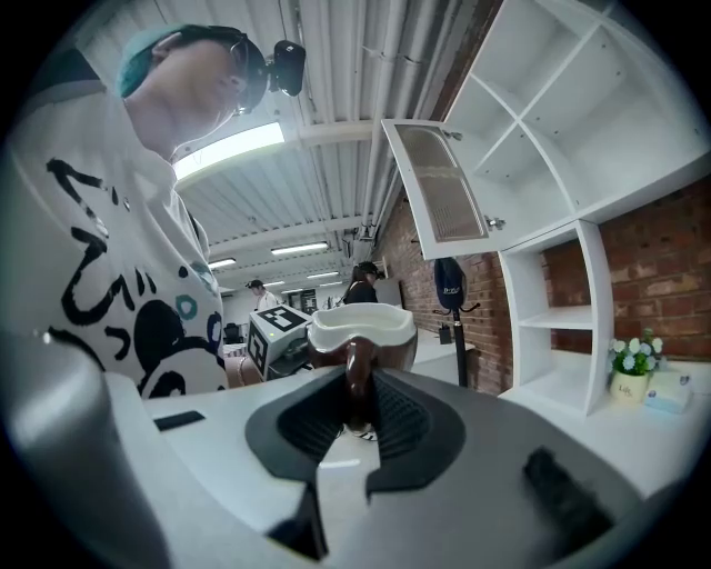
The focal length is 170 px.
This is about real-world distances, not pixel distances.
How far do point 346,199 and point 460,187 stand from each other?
8.523ft

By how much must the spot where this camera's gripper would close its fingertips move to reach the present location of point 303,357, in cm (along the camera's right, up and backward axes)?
(-5.9, -3.9, -8.4)

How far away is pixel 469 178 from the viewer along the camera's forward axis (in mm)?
514

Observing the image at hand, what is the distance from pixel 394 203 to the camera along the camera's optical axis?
2.381 metres

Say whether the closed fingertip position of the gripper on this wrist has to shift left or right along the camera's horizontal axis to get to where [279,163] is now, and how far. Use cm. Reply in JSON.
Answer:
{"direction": "left", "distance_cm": 97.3}

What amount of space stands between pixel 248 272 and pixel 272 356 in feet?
16.534

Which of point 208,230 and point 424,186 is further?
point 208,230

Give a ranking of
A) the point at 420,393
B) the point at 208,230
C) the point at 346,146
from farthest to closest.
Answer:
the point at 208,230 → the point at 346,146 → the point at 420,393

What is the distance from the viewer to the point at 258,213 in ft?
8.714

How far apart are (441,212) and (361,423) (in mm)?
586

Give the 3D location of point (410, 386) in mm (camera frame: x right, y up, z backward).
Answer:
(27, -53, -75)

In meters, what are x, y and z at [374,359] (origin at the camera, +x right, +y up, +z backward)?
(0.011, -0.051, -0.104)

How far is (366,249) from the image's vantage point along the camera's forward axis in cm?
405.4

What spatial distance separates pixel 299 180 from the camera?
6.926 feet

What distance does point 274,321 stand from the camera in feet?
0.673

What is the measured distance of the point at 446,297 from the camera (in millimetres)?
787

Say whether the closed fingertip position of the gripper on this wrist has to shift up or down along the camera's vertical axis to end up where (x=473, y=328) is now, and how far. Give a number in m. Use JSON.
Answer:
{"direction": "down", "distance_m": 0.287}

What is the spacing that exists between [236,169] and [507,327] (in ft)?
9.958

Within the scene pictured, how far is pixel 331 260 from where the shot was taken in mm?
4340

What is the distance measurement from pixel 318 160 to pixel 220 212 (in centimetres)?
193.9

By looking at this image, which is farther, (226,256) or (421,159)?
(226,256)

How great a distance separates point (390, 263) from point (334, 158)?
201.1 centimetres

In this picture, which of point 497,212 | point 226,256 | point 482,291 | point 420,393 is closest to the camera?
point 420,393

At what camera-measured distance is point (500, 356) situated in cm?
81.3

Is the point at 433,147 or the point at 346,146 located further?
the point at 346,146

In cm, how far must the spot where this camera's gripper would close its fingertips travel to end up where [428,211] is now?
53.4

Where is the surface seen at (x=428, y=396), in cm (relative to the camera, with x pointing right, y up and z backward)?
(3.2, -5.2, -6.4)
